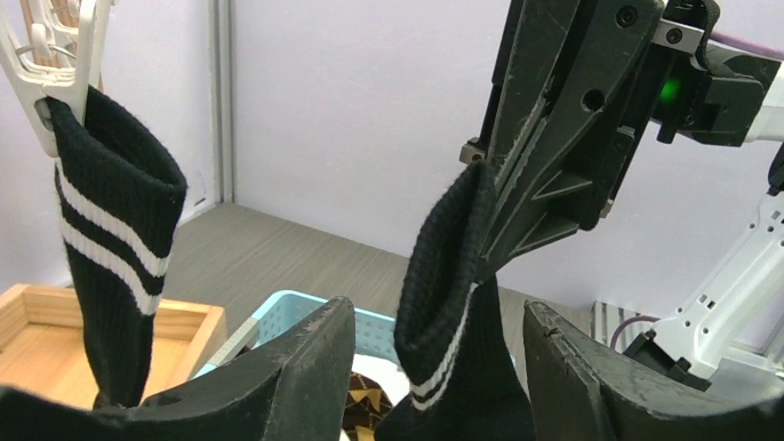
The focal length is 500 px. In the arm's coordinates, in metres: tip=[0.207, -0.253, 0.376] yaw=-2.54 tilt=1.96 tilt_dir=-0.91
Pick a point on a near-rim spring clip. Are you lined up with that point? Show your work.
Near-rim spring clip: pixel (42, 73)
Spot straight below the gripper: (437, 307)
Gap right in the image ≈ -0.129 m
Gap up in the image ≈ 0.034 m
Image right, in the arm's axes = (cos(yaw), sin(yaw)) = (cos(-2.54), sin(-2.54)) = (-0.824, -0.566)
Image up, in the arm's axes = (-sin(yaw), cos(yaw)) = (0.566, -0.824)
Move = gap right × image right + gap up × image up = -0.129 × (-0.824, -0.566) + 0.034 × (0.566, -0.824) = (0.126, 0.045) m
New position = tip + move = (0.207, -0.253) + (0.126, 0.045) = (0.333, -0.208) m
Length of the move = √(0.126² + 0.045²) = 0.134 m
Lined up (within 0.02 m)? 0.134 ≥ 0.02, so no
